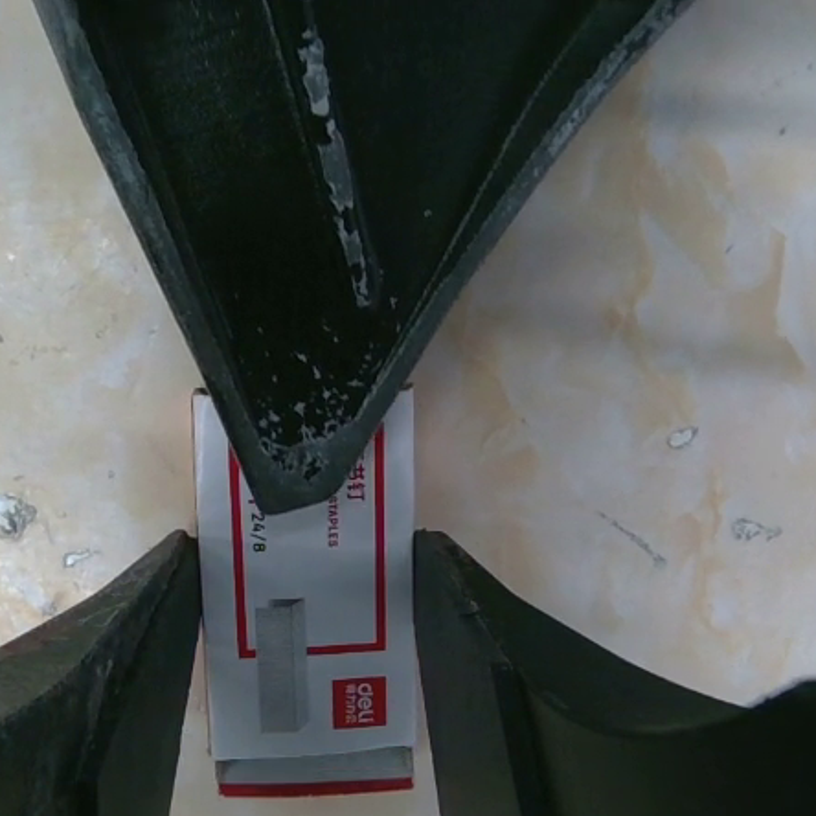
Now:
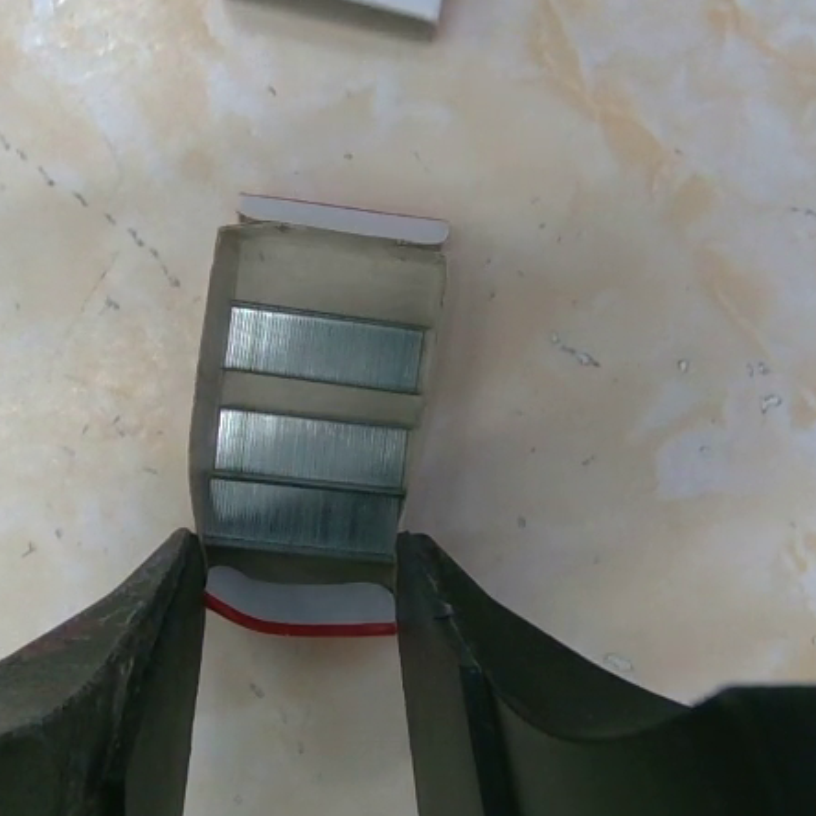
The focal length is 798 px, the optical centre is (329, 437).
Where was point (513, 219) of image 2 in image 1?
hidden
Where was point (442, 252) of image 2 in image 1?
hidden
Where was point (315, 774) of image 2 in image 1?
out of view
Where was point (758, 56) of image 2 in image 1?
[632, 366]
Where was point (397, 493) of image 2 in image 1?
moved
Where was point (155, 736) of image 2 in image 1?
on the gripper
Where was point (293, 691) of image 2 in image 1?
out of view
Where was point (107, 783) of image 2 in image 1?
on the gripper
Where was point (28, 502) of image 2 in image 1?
out of view
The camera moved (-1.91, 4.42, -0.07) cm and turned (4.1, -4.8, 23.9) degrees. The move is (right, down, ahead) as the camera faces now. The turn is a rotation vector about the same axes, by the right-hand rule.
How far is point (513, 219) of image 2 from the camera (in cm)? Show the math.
In image 1: hidden, so can't triangulate
Depth ≈ 15.0 cm
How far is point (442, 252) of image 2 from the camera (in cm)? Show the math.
In image 1: hidden, so can't triangulate
Depth ≈ 14.4 cm
